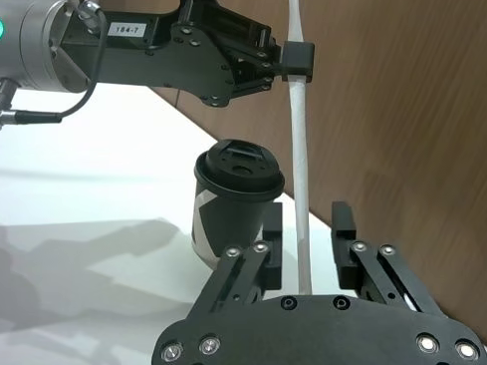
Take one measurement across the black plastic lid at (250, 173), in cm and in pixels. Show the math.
Real size ≈ 8.6 cm
Edges: (197, 160), (283, 181)
Size in pixels = sqrt((283 - 197)^2 + (181 - 160)^2) = 89 px
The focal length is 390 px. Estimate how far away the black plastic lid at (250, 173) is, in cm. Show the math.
Distance from the camera = focal length * real size / size in pixels = 390 * 8.6 / 89 = 37.7 cm
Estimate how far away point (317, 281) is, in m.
0.42
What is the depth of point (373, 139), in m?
0.47
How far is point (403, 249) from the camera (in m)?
0.46
